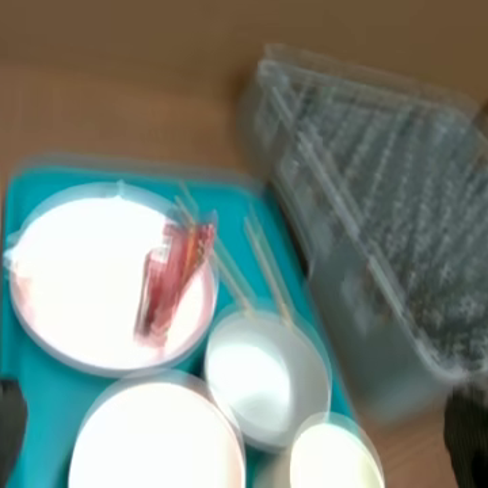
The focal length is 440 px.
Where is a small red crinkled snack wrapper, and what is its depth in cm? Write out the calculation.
Location: (174, 262)
Endpoints: (145, 265), (186, 286)
Size in pixels = √((186 − 145)² + (286 − 265)²) = 46 px
True size ≈ 4.6 cm
Distance = focal length × true size ÷ size in pixels = 440 × 4.6 ÷ 46 = 44.0 cm
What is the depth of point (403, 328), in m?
0.410
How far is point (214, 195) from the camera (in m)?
0.555
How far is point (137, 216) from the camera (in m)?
0.463
